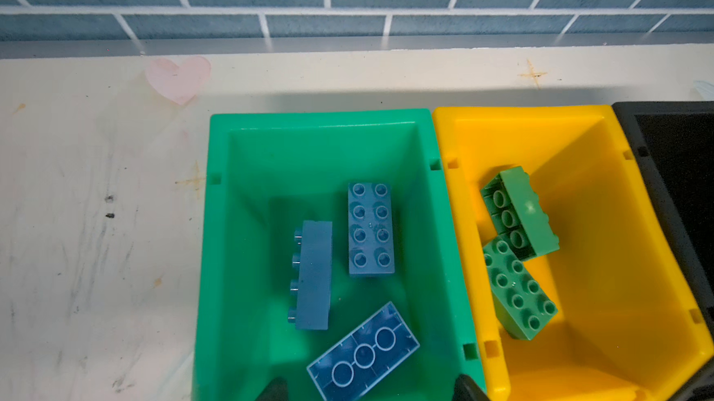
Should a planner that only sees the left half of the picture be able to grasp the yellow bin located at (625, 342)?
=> no
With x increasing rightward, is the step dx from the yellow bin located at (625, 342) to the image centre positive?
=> no
